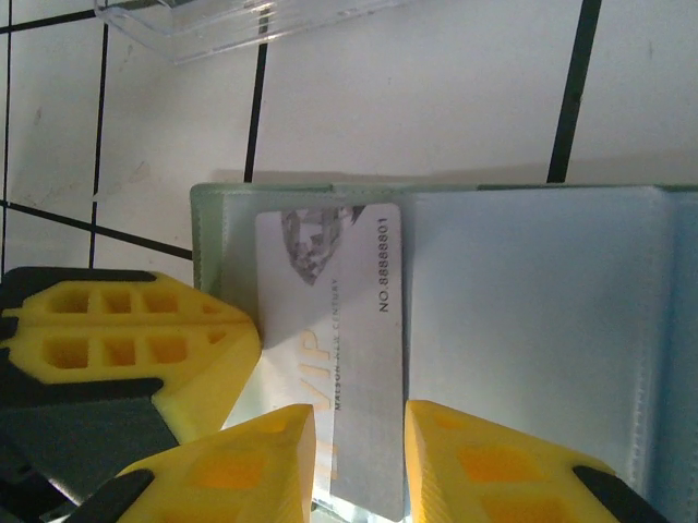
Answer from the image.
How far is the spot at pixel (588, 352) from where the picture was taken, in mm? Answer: That's 89 millimetres.
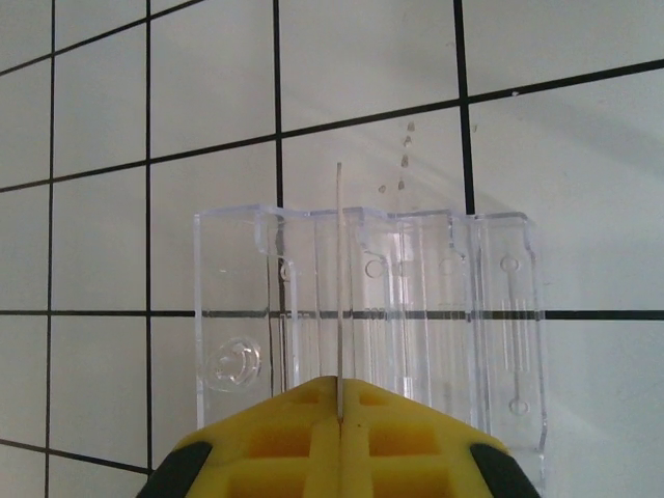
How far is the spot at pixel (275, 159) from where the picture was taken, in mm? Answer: That's 231 millimetres.
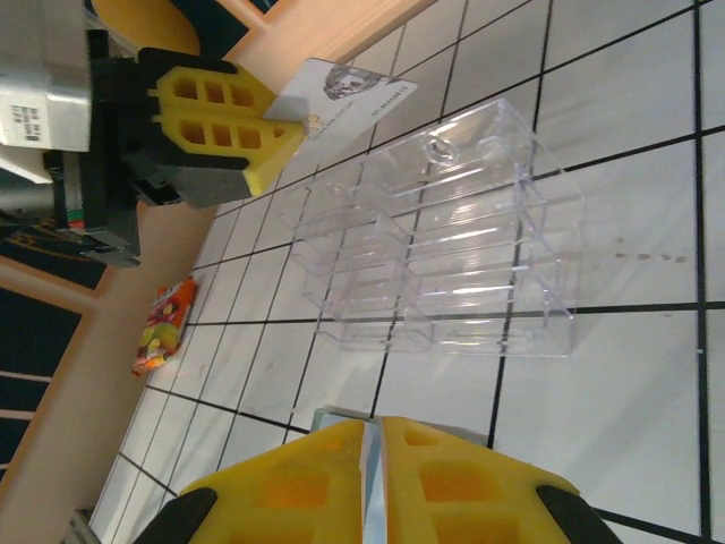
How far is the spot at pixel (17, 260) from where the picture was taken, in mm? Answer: That's 667 millimetres.
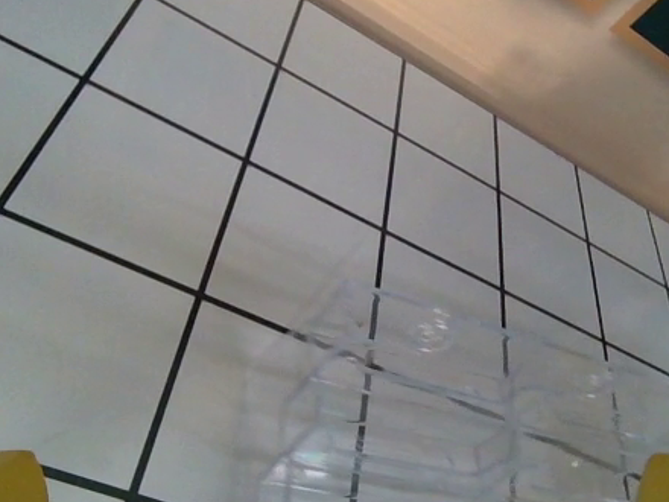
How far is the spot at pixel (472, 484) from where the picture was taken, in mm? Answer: That's 322 millimetres.
